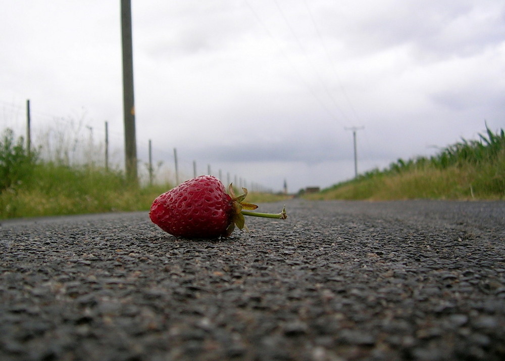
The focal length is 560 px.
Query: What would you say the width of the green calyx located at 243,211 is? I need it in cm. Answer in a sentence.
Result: Side to side, the width of the green calyx located at 243,211 is about 2 cm.
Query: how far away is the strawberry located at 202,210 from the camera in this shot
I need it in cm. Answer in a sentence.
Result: From where the picture was taken, the strawberry located at 202,210 is about 22 cm away.
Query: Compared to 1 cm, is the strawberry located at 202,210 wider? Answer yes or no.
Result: Yes.
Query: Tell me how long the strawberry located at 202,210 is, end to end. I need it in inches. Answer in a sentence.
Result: The longest side of the strawberry located at 202,210 is approximately 2 in.
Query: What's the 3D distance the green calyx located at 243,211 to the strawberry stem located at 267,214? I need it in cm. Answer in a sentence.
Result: Going straight from the green calyx located at 243,211 to the strawberry stem located at 267,214 covers 1 cm.
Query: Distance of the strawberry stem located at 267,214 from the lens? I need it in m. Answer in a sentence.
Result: From the viewpoint of this photo, the strawberry stem located at 267,214 is 0.23 m away.
